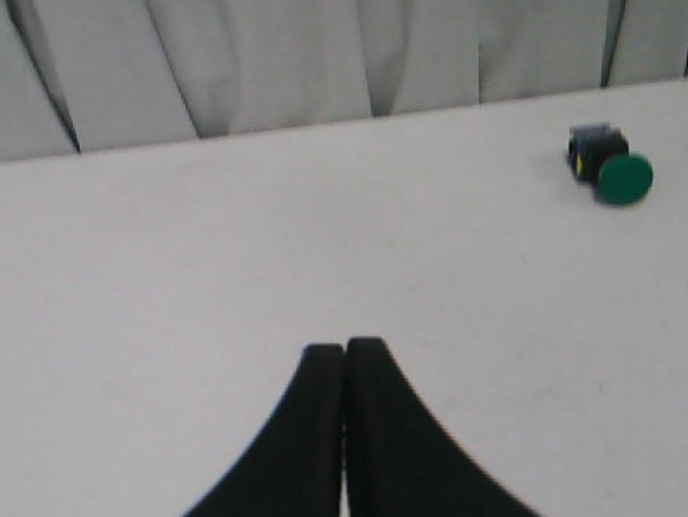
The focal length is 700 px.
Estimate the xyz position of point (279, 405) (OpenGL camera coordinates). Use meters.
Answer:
(-0.009, -0.020, -0.097)

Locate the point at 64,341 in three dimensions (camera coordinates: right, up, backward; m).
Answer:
(-0.187, -0.055, -0.480)

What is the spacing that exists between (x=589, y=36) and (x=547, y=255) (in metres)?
0.24

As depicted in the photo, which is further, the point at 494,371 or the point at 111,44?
the point at 111,44

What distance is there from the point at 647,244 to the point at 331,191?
10.57 inches

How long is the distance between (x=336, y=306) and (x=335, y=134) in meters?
0.28

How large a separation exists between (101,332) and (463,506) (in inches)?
17.67

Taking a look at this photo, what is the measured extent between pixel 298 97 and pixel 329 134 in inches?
2.86

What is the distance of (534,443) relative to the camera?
0.37 m

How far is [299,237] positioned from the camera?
572mm

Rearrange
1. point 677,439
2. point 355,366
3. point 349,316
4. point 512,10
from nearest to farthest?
point 355,366 → point 677,439 → point 349,316 → point 512,10

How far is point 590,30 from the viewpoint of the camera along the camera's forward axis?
61.7 centimetres

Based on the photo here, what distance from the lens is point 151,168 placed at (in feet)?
2.28

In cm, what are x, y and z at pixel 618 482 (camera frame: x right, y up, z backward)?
(13.3, -10.8, -34.4)

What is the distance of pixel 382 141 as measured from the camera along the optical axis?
704 millimetres

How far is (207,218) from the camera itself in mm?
605

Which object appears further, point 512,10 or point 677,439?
point 512,10

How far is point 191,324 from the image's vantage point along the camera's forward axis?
484 millimetres

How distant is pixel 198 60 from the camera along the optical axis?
2.119ft

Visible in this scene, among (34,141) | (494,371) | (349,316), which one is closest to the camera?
(494,371)

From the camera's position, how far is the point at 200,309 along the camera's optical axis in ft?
1.63

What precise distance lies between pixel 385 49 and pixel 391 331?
0.985 ft
